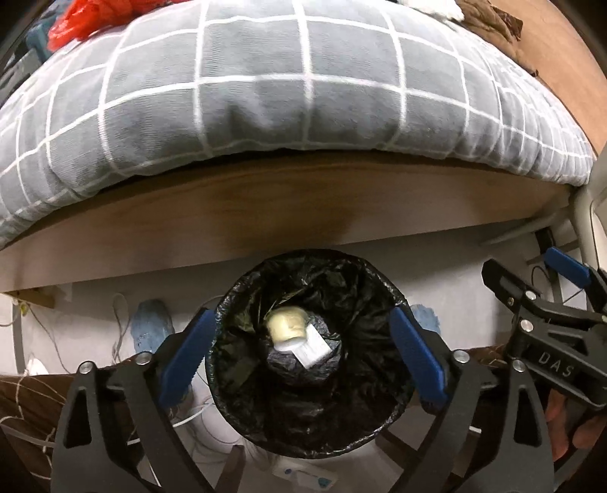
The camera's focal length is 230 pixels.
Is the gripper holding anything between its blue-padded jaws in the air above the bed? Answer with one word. No
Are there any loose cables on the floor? Yes, there are.
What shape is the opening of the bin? The opening of the bin is round.
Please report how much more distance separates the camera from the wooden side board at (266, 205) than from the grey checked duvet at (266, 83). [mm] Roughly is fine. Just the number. 104
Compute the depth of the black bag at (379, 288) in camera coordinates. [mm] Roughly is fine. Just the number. 302
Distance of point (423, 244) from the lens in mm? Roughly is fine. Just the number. 603
